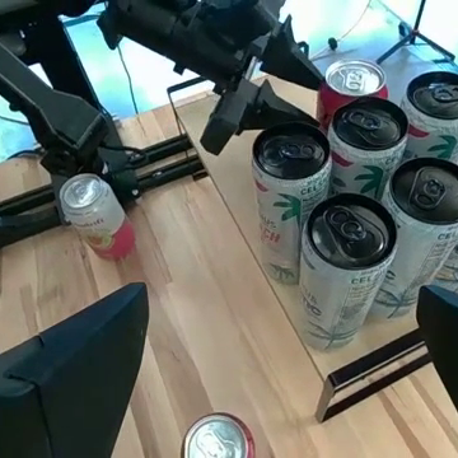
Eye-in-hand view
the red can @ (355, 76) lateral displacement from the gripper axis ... 81 millimeters right
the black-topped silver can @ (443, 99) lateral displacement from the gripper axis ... 129 millimeters right
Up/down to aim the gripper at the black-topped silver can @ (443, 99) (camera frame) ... up
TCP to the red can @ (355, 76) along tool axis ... 308 millimeters
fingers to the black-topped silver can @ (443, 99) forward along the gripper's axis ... 223 millimeters
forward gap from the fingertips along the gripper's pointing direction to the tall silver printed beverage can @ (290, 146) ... 198 millimeters
